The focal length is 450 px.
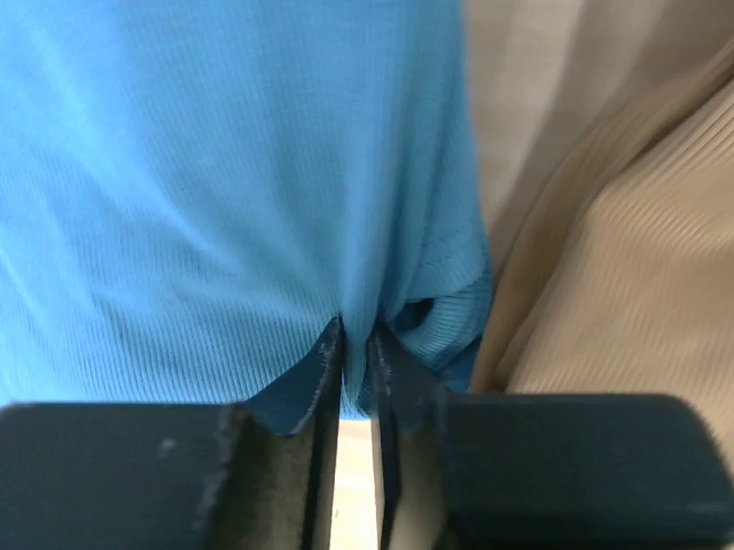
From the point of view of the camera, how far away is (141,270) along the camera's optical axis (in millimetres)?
145

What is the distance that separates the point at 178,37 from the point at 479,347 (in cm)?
12.1

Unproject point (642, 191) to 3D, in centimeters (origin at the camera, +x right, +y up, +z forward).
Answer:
(7.0, 2.2, 11.4)

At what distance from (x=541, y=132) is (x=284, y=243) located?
79 millimetres

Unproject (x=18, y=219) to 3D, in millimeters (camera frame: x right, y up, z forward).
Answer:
(-113, 19, 143)

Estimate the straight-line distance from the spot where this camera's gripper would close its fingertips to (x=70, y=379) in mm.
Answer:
109

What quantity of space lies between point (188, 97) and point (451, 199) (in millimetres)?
76

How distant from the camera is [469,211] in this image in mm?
125

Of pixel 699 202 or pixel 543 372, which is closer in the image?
pixel 699 202

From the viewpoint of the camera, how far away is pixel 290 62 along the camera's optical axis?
11.6 cm

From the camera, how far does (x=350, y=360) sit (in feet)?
0.47

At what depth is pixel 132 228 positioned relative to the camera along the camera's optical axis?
13.9 centimetres

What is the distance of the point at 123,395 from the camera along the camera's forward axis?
159 millimetres

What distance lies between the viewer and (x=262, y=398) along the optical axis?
0.09 metres

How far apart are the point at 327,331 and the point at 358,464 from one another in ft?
0.26

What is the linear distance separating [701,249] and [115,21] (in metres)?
0.17

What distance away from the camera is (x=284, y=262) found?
13.9 centimetres

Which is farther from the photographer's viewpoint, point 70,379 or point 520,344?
point 70,379

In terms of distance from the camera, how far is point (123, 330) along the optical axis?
0.504 ft

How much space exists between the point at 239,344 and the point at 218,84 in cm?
8.0

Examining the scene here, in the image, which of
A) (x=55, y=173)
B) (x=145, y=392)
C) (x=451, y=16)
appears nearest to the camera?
(x=451, y=16)

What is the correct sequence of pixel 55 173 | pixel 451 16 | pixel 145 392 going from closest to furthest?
pixel 451 16 → pixel 55 173 → pixel 145 392

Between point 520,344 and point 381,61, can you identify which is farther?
point 520,344

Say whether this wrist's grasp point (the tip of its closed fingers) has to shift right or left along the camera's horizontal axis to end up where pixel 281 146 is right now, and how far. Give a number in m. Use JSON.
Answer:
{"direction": "left", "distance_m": 0.021}

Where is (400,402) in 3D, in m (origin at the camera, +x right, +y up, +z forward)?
(0.006, -0.023, 0.082)

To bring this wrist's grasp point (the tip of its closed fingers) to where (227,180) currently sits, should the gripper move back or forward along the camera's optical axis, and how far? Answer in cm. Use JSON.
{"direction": "back", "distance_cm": 2.1}

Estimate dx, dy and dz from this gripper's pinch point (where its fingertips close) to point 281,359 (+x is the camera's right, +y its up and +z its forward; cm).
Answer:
(-2.5, -0.9, 0.0)
